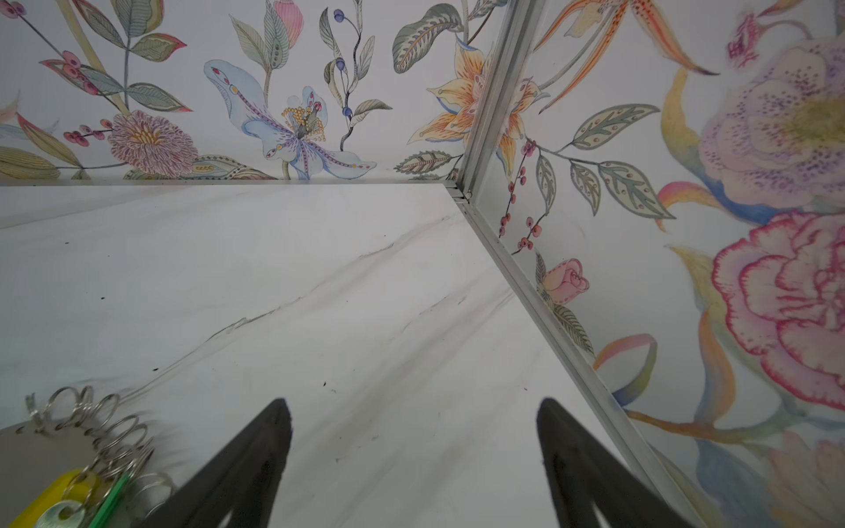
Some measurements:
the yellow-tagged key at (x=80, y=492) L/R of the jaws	Left
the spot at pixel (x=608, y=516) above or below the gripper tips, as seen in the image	Below
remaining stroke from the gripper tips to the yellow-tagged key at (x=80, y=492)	3.1 centimeters
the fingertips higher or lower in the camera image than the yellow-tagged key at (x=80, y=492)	Higher
